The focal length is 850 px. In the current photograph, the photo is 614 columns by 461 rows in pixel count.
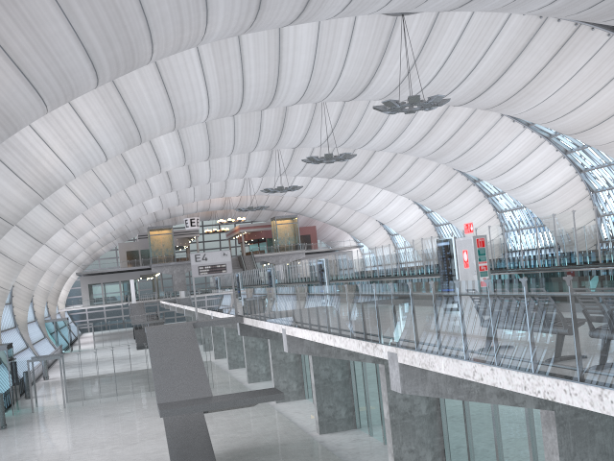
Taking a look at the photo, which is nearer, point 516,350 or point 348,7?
point 516,350

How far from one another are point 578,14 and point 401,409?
22.4 m

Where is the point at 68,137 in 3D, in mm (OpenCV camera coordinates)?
(-12011, -4659, 44257)

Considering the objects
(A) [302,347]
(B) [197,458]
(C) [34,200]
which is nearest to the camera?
(A) [302,347]

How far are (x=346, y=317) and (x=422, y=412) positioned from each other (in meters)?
8.64

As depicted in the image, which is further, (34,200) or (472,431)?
(34,200)

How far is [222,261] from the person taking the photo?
33411 millimetres

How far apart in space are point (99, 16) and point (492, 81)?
29502 mm

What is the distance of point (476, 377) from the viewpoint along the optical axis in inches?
423

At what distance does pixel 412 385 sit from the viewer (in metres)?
13.9

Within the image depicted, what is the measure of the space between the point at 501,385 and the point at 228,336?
54109 mm

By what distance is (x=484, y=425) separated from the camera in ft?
70.4

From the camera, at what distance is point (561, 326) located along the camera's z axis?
27.7ft

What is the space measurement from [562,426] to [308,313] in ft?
24.8

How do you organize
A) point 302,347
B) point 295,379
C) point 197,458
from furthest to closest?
point 295,379, point 197,458, point 302,347

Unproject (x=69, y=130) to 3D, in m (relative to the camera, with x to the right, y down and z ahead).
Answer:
(-11.85, -5.00, 43.84)

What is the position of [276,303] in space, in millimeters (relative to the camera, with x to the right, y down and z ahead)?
(-860, 2092, 24584)

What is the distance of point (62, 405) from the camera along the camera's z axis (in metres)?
51.8

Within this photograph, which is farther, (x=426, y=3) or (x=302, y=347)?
(x=426, y=3)

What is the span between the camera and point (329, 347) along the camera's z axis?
78.4 ft

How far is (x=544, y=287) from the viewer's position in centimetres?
874

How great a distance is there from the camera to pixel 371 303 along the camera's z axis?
15073mm

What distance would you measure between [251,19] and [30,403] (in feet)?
94.6
